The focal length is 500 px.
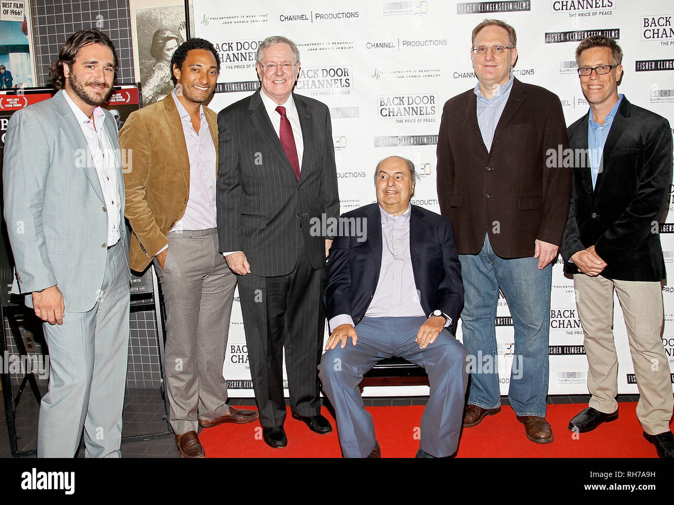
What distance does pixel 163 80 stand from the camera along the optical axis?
12.9ft

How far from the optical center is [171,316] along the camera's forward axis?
3.14 metres

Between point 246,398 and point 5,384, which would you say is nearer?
point 5,384

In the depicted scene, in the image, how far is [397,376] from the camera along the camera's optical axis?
291 cm

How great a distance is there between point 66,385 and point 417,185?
2.61 meters

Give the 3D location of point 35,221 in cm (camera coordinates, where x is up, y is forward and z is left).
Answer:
(15, 239, 144)

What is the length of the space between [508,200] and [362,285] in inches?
41.2

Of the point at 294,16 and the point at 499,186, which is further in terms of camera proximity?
the point at 294,16

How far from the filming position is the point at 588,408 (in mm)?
3308

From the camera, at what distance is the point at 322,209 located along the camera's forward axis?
3254 millimetres

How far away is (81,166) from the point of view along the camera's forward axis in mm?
2529

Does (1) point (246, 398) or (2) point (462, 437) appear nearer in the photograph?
(2) point (462, 437)

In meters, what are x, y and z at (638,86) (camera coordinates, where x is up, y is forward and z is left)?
(1.18, 3.52, -2.14)

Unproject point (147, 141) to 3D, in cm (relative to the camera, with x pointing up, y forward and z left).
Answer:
(67, 303, 115)

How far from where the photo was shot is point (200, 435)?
3.41 meters

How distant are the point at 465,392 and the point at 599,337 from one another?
112 cm

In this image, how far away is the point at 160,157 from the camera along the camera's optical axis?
3048 millimetres

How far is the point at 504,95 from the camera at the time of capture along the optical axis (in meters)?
3.15

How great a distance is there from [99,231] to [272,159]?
107 centimetres

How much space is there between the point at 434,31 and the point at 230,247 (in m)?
2.13

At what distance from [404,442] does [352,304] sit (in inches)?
38.1
